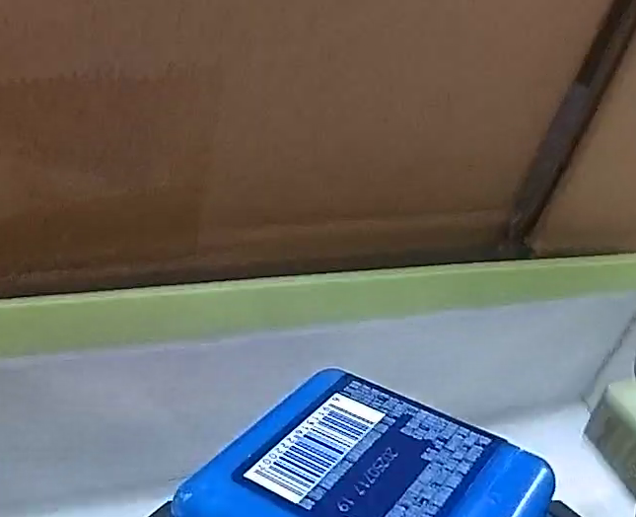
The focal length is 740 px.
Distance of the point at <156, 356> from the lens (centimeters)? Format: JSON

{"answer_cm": 18.5}

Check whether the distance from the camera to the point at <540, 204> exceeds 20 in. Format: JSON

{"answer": false}

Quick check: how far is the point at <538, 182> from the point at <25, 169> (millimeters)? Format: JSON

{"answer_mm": 172}

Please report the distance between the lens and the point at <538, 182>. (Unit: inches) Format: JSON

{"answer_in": 10.0}

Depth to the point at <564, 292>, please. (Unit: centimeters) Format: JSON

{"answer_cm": 24.6}

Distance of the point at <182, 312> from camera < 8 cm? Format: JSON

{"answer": false}

